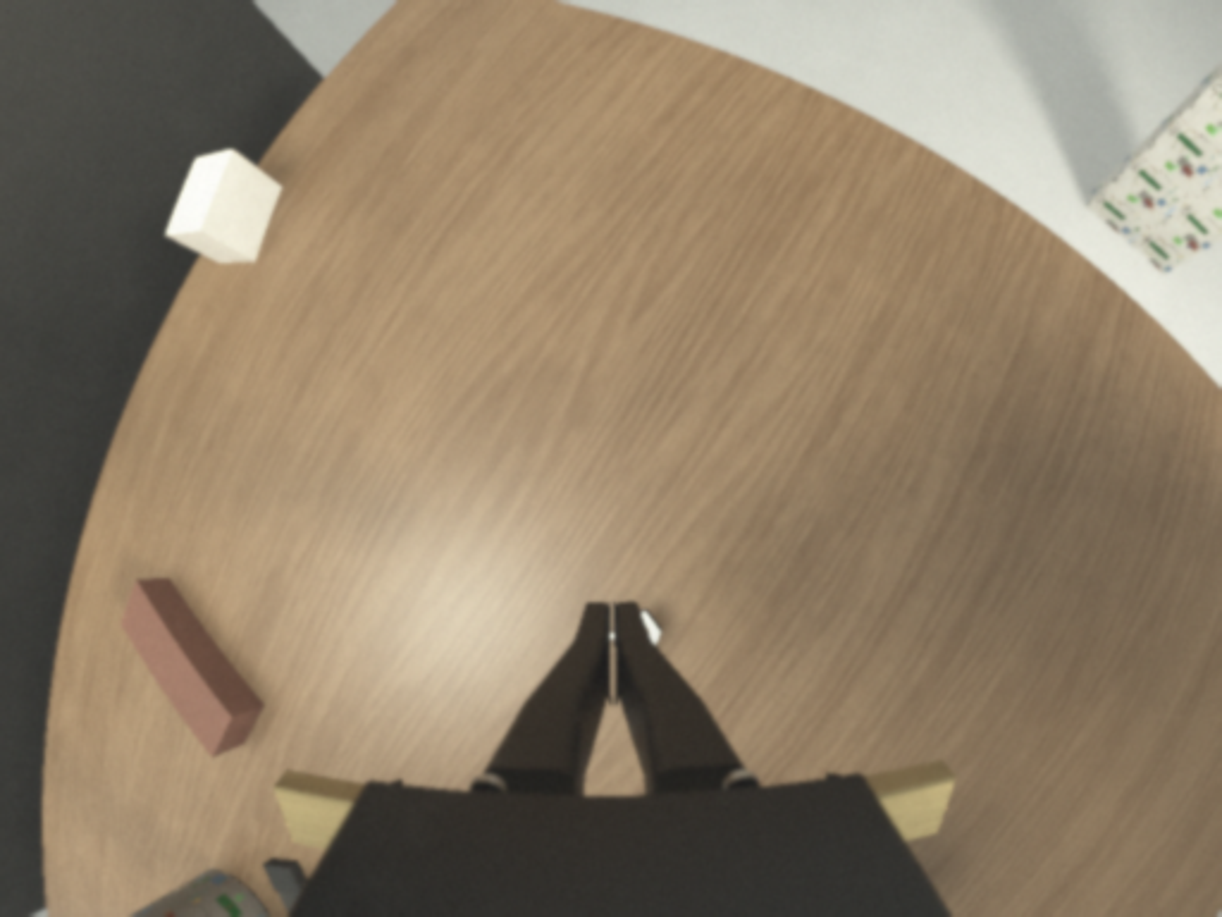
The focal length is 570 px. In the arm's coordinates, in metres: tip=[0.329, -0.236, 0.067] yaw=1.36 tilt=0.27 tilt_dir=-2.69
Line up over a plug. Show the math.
Plug: at (285, 877)
Spot straight below the gripper: (640, 596)
Gap right in the image: about -0.191 m
Gap up in the image: about -0.172 m
Image right, in the arm's axes = (cos(yaw), sin(yaw)) = (cos(1.36), sin(1.36)) = (0.209, 0.978)
Image up, in the arm's axes = (-sin(yaw), cos(yaw)) = (-0.978, 0.209)
Move = gap right * image right + gap up * image up = -0.191 * (0.209, 0.978) + (-0.172) * (-0.978, 0.209) = (0.128, -0.223) m
Target = tip + move = (0.329, -0.236) + (0.128, -0.223) = (0.457, -0.459) m
Distance to move = sqrt(0.128^2 + (-0.223)^2) = 0.257 m
Already lined up (within 0.02 m)? 0.257 >= 0.02, so no
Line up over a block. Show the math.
Block: at (189, 667)
Spot straight below the gripper: (640, 596)
Gap right in the image: about -0.222 m
Gap up in the image: about -0.048 m
Image right, in the arm's axes = (cos(yaw), sin(yaw)) = (cos(1.36), sin(1.36)) = (0.209, 0.978)
Image up, in the arm's axes = (-sin(yaw), cos(yaw)) = (-0.978, 0.209)
Move = gap right * image right + gap up * image up = -0.222 * (0.209, 0.978) + (-0.048) * (-0.978, 0.209) = (0.001, -0.227) m
Target = tip + move = (0.329, -0.236) + (0.001, -0.227) = (0.330, -0.463) m
Distance to move = sqrt(0.001^2 + (-0.227)^2) = 0.227 m
Already lined up (within 0.02 m)? 0.227 >= 0.02, so no
